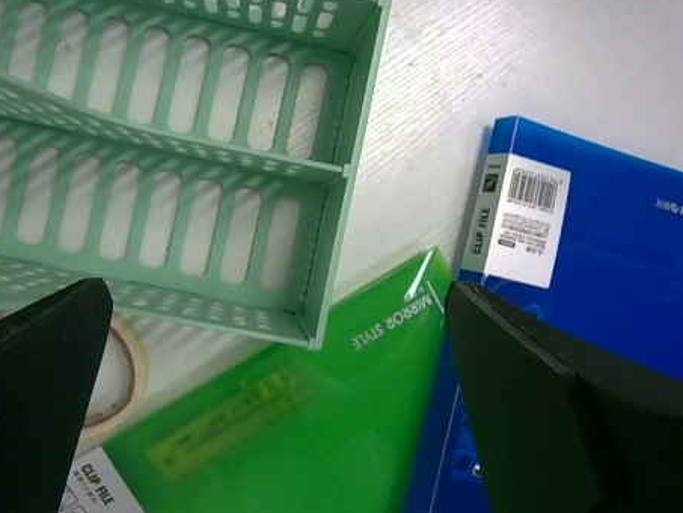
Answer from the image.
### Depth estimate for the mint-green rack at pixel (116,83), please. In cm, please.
Estimated at 32.5 centimeters.

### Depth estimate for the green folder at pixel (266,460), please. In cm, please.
Estimated at 34.7 centimeters.

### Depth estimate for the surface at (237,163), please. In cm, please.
Estimated at 32.1 centimeters.

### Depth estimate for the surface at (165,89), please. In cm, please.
Estimated at 33.0 centimeters.

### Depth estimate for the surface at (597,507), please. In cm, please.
Estimated at 8.0 centimeters.

